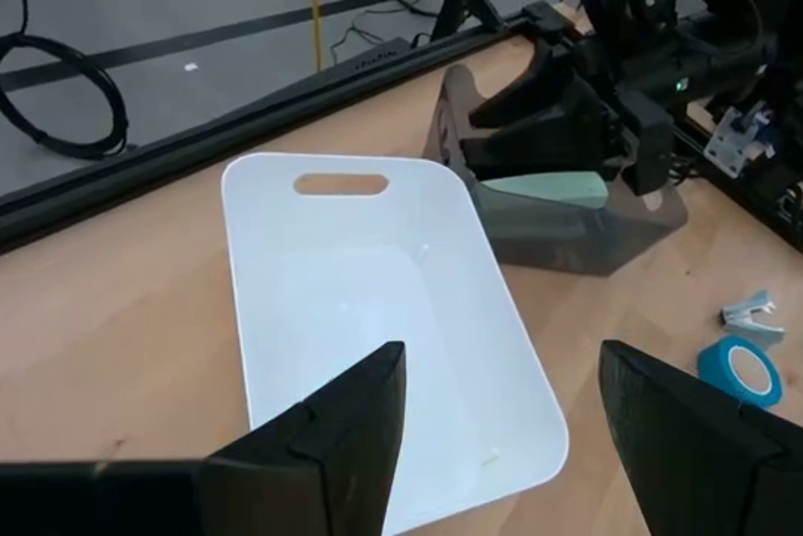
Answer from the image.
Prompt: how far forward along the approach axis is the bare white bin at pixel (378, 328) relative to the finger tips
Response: About 190 mm, forward only.

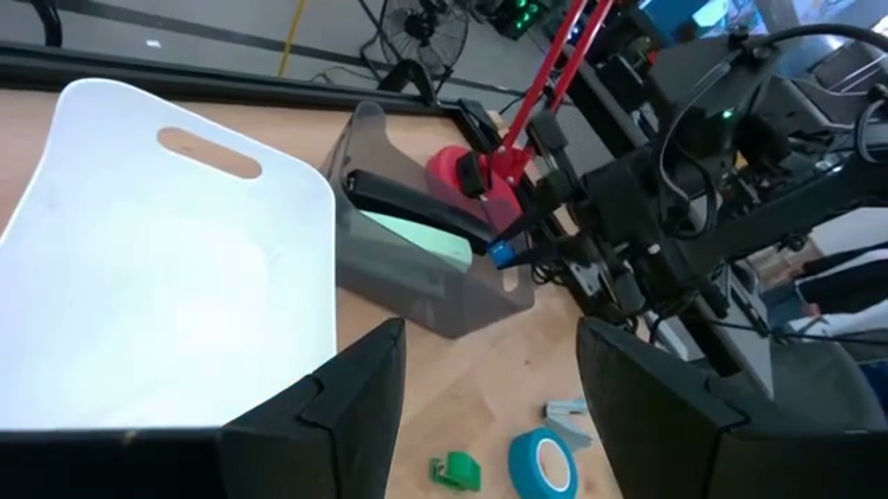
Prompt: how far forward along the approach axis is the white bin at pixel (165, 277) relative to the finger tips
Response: About 152 mm, forward only.

